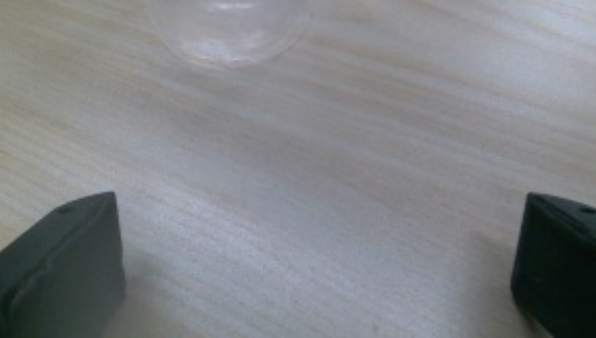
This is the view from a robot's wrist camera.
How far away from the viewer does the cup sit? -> 14.8 cm.
